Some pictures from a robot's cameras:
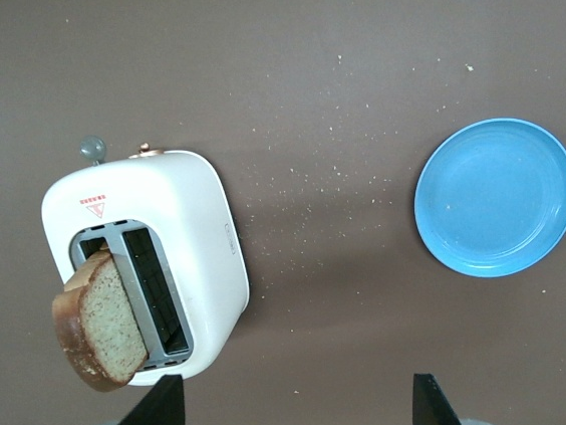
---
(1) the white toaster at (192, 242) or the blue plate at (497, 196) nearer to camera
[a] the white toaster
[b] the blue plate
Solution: [a]
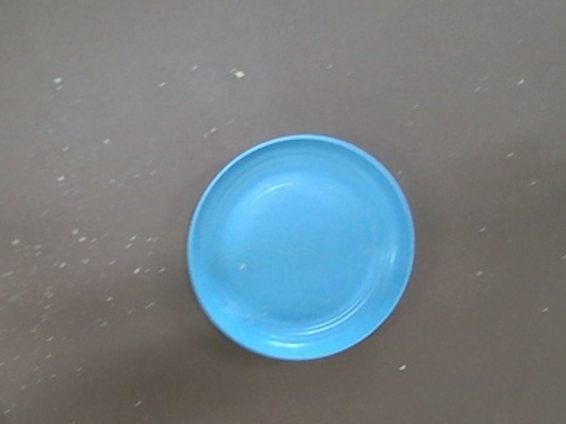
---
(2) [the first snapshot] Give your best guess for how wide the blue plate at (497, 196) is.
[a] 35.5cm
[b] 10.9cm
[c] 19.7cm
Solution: [c]
